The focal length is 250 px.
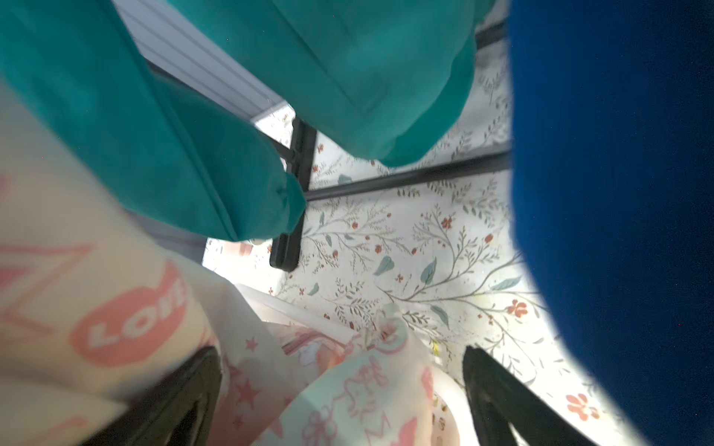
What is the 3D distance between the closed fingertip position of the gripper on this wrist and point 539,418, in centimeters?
5.8

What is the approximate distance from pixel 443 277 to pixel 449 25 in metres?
0.230

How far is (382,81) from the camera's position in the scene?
142mm

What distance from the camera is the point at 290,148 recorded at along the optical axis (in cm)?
47.2

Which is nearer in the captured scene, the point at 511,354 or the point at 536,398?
the point at 536,398

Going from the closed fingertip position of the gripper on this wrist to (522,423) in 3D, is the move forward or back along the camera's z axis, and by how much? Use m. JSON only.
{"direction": "back", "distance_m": 0.028}

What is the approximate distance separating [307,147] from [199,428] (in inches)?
17.68

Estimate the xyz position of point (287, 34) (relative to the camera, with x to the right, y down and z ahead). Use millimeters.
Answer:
(-27, -79, 114)

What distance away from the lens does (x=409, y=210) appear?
1.110 ft

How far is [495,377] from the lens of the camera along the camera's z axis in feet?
0.253

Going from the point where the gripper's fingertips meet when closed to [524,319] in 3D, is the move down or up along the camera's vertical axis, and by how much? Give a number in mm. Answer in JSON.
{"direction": "down", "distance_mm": 38}

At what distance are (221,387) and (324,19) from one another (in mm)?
158

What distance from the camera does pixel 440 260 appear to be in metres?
0.297

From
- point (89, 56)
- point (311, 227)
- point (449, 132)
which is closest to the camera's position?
point (89, 56)

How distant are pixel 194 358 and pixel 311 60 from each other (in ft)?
0.420

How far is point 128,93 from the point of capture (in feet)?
0.364

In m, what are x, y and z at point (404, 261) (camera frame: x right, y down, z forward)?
(0.076, 0.052, 0.324)

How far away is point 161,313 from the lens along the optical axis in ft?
0.244

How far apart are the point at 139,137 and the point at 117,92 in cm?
1.8

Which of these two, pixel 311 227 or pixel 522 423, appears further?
pixel 311 227

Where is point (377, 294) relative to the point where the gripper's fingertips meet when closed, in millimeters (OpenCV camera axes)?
(41, 43, 240)

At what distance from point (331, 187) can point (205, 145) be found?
267 mm

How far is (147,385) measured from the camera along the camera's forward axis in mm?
72

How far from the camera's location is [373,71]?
0.137 m

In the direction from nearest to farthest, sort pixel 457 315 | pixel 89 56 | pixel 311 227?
pixel 89 56
pixel 457 315
pixel 311 227

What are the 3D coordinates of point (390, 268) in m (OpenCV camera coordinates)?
(0.059, 0.061, 0.333)

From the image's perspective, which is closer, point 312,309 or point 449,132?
point 449,132
